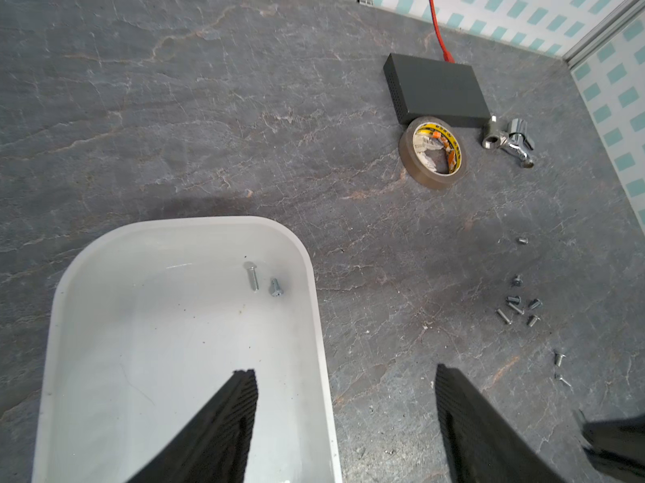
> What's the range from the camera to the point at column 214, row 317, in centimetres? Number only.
25.2
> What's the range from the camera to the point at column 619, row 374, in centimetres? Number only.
35.4
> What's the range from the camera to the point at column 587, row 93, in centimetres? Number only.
59.5
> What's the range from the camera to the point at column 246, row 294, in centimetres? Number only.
26.4
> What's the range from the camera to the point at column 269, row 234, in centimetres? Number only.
23.3
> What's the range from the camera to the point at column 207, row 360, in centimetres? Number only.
24.1
